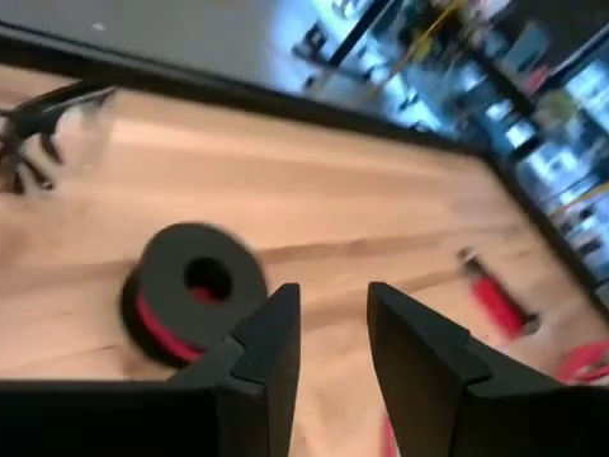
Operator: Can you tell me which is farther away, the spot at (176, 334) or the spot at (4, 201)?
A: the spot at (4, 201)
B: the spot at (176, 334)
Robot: A
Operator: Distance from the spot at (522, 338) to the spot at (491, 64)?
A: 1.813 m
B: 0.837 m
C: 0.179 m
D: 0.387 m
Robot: A
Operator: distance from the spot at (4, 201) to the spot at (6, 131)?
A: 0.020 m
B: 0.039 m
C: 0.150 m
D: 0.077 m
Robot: B
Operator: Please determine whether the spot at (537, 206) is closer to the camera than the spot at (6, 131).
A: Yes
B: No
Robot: B
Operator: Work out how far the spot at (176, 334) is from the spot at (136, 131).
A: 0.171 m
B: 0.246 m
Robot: A
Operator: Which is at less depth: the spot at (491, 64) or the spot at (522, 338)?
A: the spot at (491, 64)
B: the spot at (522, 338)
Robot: B
